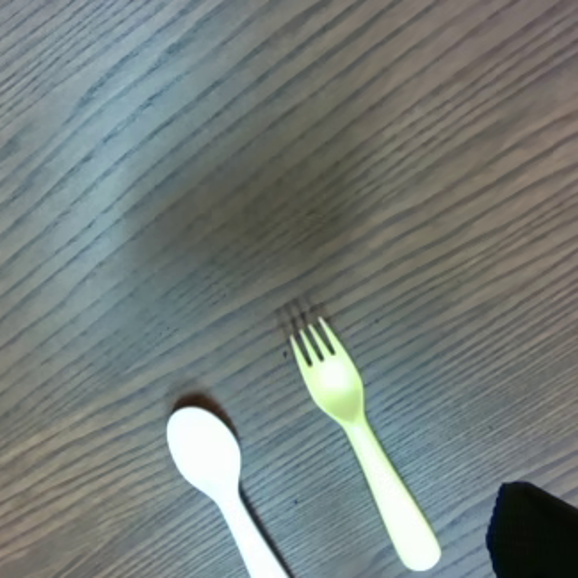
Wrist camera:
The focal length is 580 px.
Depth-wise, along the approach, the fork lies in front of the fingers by 170 millimeters.
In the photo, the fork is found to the right of the gripper.
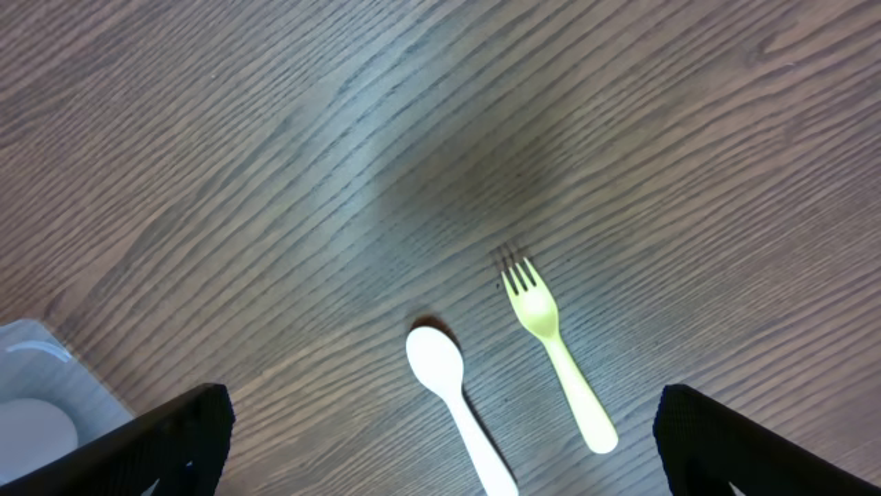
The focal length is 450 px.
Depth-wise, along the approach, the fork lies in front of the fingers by 169 millimeters.
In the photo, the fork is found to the right of the gripper.
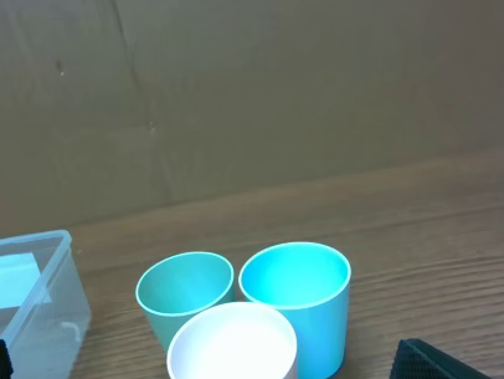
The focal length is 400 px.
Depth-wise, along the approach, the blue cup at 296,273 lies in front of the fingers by 200 millimeters.
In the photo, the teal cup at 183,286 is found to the left of the gripper.
